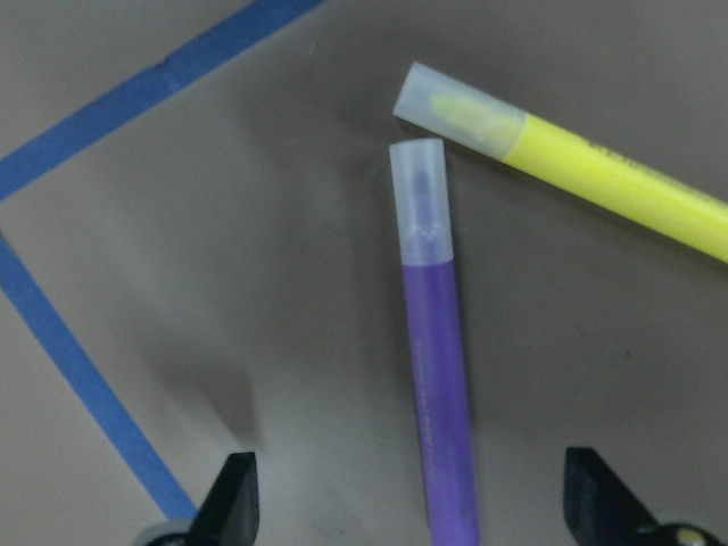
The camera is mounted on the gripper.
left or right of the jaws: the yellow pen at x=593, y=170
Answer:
Right
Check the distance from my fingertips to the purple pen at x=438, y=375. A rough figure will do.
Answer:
About 3 cm
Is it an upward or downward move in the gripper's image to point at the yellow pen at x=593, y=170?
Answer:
Up
